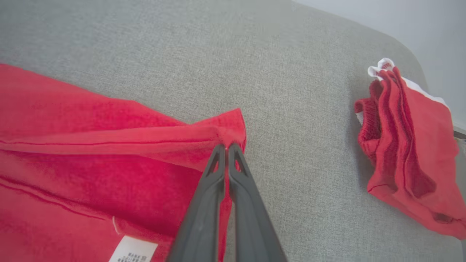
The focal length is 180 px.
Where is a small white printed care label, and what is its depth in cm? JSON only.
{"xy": [135, 250], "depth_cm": 11.4}
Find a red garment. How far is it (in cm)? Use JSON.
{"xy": [406, 141], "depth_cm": 15.1}
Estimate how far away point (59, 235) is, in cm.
12.5
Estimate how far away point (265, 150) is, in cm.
17.5
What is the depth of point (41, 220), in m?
0.127
